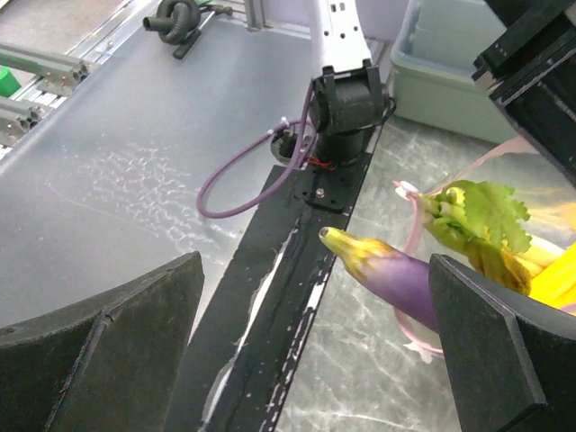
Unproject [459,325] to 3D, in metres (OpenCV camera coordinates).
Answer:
(0.051, 0.032, 0.110)

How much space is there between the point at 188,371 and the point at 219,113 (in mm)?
387

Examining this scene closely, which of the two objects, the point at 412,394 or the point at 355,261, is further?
the point at 412,394

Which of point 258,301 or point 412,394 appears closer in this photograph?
point 412,394

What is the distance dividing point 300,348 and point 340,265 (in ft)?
0.363

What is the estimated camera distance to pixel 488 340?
9.0cm

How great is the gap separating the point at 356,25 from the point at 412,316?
33.1cm

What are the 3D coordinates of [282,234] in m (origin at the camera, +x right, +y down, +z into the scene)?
(-0.006, 0.023, 0.500)

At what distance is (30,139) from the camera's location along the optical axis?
24.77 inches

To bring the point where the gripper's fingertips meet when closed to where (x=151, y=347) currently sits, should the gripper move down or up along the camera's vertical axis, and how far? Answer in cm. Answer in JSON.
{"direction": "down", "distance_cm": 1.9}

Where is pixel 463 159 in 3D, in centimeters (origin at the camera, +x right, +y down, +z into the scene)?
(26.1, -8.4, 55.3)

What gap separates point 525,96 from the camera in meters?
0.189

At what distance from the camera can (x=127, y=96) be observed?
2.196 feet

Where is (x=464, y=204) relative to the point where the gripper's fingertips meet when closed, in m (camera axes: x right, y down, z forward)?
(0.105, -0.025, 0.097)

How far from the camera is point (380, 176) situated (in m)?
0.546

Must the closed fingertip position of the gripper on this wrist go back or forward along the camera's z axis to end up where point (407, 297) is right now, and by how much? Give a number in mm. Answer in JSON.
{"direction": "forward", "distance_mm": 85}

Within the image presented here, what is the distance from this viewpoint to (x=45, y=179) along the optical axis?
581 millimetres

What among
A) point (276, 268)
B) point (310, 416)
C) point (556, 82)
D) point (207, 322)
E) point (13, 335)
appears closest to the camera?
point (13, 335)

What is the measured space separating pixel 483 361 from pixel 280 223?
1.384 feet

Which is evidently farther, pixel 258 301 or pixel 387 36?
pixel 387 36

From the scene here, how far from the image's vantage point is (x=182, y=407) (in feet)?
1.305

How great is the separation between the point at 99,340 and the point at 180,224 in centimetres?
44.4

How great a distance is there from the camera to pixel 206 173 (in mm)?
567

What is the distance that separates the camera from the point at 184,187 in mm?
554

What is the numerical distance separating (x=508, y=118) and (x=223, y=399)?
1.184ft

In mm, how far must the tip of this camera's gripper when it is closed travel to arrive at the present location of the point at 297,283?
321

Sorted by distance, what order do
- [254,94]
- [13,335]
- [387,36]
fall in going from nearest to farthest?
[13,335] → [254,94] → [387,36]
